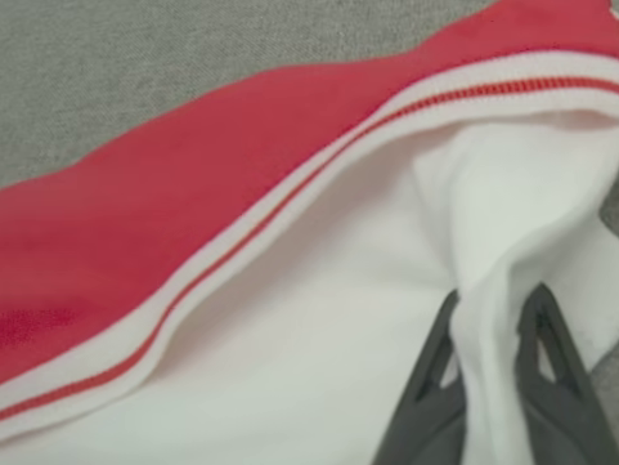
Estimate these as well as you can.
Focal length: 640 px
What distance separates the spot at pixel (233, 311) from the camera in centimeters?
13 cm.
Give me the range from the camera to the spot at pixel (95, 52). [centimeters]
23 cm.
How much farther from the camera is the spot at pixel (160, 238) than the spot at pixel (609, 345) in centimeters?
5 cm.
Quick one: depth of the spot at pixel (430, 21) in centimeters?
17 cm.
Estimate the distance between the camera and the spot at pixel (209, 267). [centimeters]
14 cm.
The spot at pixel (236, 313) is how far from the spot at pixel (95, 52) in centimeters?
13 cm.
